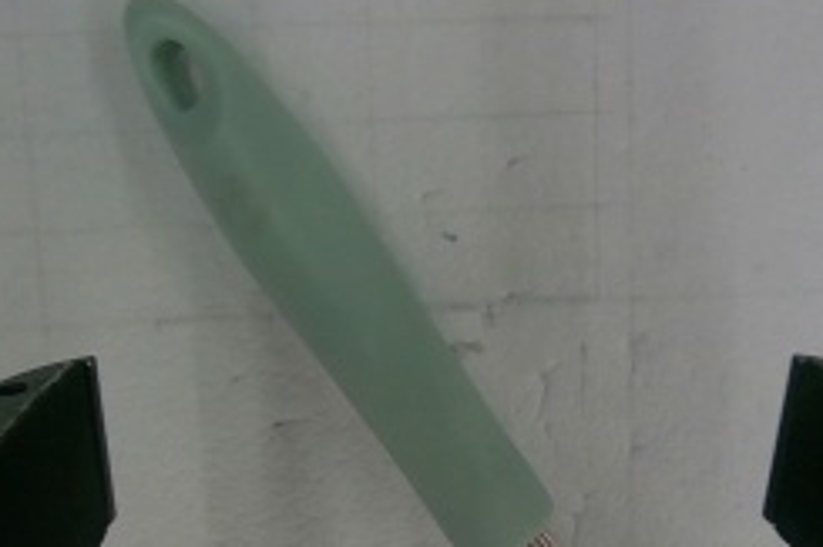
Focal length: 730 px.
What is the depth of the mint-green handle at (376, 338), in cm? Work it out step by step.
True span ≈ 12.7 cm
Endpoints: (136, 2), (522, 542)
Span in the image = √((522 - 136)² + (542 - 2)²) = 664 px
Depth = focal length · true span / span in the image = 730 · 12.7 / 664 = 14.0 cm
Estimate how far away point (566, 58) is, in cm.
15.0
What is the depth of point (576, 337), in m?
0.16
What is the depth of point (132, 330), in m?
0.15
